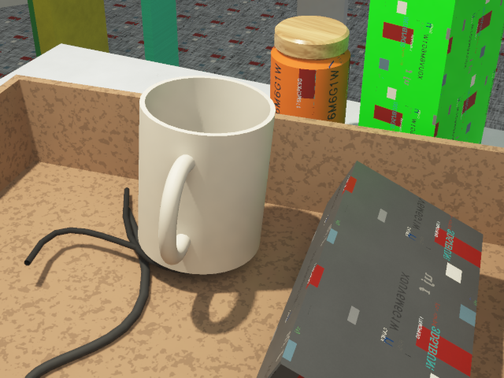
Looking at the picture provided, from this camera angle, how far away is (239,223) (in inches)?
17.90

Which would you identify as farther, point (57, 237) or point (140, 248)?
point (57, 237)

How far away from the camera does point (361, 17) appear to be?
3.440 meters

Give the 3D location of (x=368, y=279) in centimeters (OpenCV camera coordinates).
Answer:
(6.0, 4.7, 38.7)

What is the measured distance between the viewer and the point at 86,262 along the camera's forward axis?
49.9cm

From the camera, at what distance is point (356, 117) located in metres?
0.680

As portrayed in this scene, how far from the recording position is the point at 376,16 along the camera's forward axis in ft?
1.623

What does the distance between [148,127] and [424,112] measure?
0.625ft

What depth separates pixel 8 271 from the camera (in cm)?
49.1

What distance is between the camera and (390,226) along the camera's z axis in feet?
1.406

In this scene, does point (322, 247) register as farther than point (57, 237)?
No

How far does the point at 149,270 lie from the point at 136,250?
1.6cm

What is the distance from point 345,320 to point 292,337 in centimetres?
3.5

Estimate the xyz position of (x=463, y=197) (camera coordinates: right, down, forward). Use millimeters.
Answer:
(143, 6, 507)

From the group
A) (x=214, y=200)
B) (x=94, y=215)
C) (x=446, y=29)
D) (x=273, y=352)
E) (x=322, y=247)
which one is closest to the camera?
(x=273, y=352)

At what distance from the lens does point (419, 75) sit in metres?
0.493

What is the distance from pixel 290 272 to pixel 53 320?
152 millimetres
